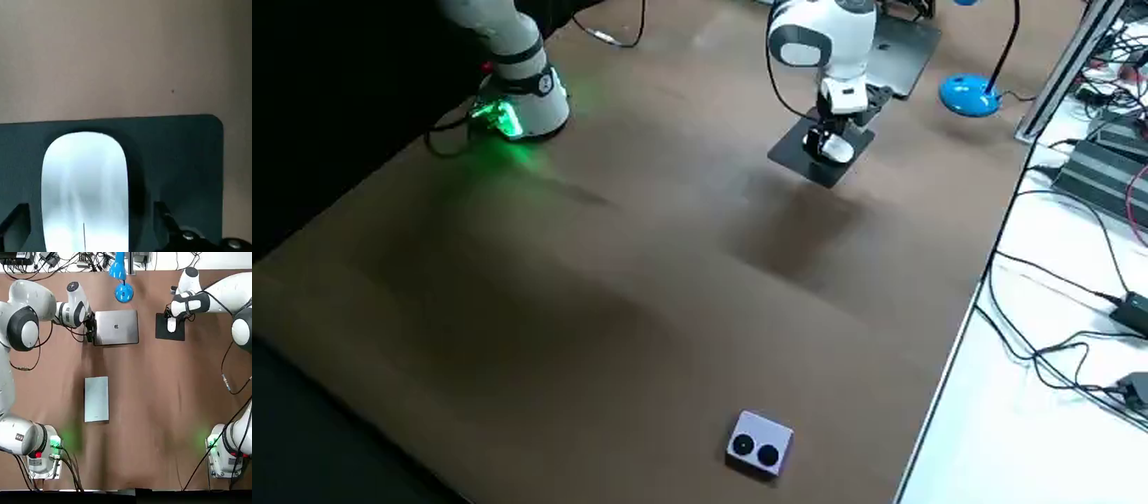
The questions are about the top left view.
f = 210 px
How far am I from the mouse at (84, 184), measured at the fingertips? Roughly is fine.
The fingertips are 1 in from the mouse at (84, 184).
